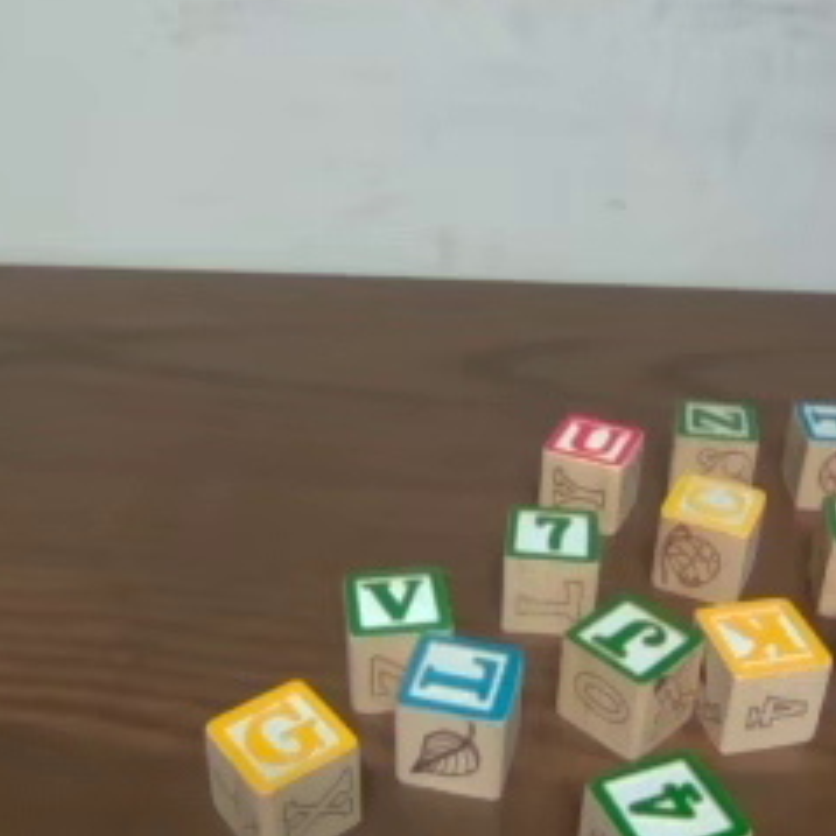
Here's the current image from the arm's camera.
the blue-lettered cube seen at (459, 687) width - 3.3 cm.
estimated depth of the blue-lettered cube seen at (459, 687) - 30.5 cm.
